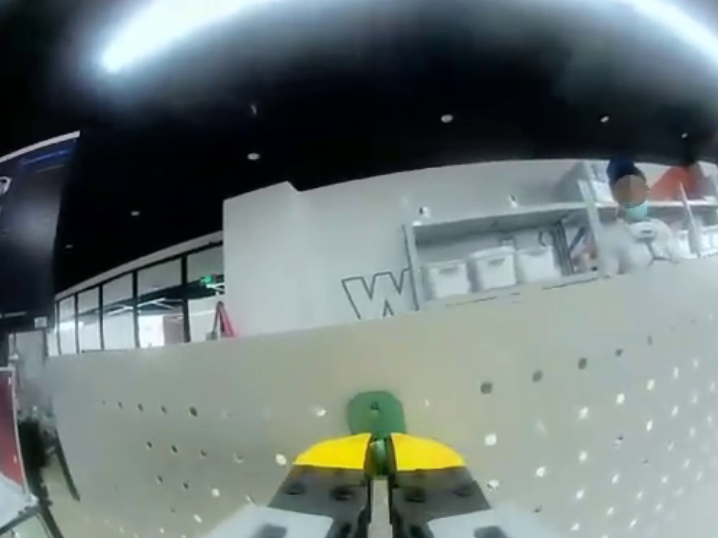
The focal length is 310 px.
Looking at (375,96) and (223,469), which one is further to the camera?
(375,96)

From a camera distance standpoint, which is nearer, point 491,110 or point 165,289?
point 491,110

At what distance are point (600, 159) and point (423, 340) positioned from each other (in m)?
3.973

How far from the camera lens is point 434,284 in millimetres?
2009

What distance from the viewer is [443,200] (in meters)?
2.732

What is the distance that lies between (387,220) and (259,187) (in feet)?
4.300

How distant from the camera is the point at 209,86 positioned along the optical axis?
1.660 metres

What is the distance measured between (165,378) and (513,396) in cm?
18.5

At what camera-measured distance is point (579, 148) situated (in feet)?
8.211

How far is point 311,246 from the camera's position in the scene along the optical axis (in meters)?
2.815

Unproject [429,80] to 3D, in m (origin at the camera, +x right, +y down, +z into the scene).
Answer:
(0.484, -1.390, 1.888)

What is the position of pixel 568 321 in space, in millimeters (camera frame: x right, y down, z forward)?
(98, 23, 118)

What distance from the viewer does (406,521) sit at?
51 mm

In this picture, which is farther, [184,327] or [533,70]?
[184,327]

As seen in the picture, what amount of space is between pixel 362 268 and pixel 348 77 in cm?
160.2

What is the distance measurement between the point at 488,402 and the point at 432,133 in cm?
269.9

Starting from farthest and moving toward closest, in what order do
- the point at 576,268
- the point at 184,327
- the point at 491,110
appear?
the point at 184,327, the point at 576,268, the point at 491,110

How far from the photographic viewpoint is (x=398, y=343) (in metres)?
0.129

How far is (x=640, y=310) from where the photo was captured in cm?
11.1

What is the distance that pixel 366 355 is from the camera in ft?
0.426

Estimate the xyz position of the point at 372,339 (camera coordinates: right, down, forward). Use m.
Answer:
(0.006, 0.030, 0.131)

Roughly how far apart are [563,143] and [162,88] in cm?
360.1

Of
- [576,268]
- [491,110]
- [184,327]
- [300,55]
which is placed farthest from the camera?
[184,327]
